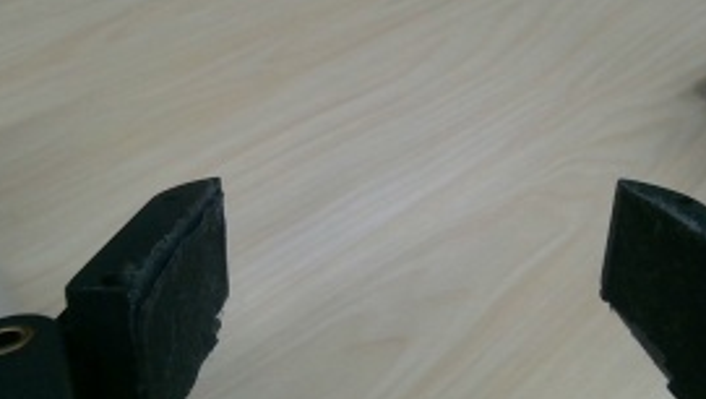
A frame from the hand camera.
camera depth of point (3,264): 11 inches
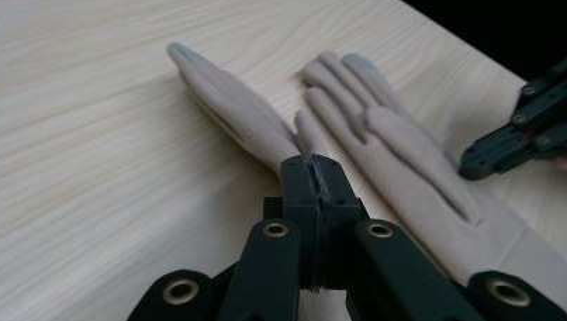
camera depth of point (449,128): 11 inches
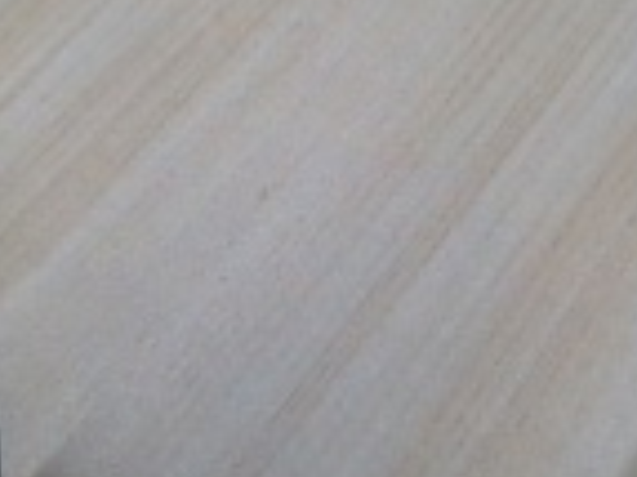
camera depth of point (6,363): 5 inches
